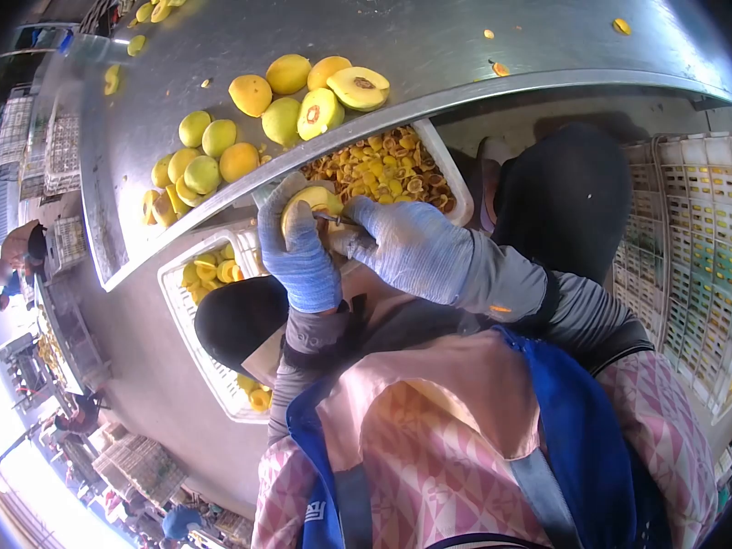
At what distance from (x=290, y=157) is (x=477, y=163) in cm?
51.9

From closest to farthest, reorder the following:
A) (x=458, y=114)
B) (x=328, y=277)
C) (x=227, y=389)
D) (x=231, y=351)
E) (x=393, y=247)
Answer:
(x=393, y=247) → (x=328, y=277) → (x=231, y=351) → (x=458, y=114) → (x=227, y=389)

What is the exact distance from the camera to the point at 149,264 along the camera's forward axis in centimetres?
105.6

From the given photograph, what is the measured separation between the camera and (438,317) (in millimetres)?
351

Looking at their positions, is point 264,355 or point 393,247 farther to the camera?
point 264,355

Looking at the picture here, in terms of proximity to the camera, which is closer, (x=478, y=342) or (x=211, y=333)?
(x=478, y=342)

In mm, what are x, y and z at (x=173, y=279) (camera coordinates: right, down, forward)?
(-576, 10, 700)

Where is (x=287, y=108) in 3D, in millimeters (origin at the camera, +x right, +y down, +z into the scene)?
(-100, -214, 304)

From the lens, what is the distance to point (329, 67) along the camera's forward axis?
10.84 inches

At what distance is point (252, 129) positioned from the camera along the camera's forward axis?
1.177 ft

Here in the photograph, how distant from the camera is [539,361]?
17.6 centimetres

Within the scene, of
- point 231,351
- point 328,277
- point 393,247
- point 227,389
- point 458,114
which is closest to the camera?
point 393,247

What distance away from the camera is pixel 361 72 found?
0.271 m

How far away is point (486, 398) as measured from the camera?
0.179 meters

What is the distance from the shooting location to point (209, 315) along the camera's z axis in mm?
380

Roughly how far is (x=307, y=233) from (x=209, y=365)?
732 mm

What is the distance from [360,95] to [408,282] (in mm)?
212

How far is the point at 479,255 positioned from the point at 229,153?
34.6 cm

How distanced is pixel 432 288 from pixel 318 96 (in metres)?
0.258

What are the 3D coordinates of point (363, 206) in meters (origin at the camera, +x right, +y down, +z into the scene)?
(-0.002, -0.058, 0.234)

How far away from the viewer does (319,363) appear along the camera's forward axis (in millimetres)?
314

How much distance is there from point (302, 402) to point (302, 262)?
0.145 meters

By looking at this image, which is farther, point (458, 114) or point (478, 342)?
point (458, 114)
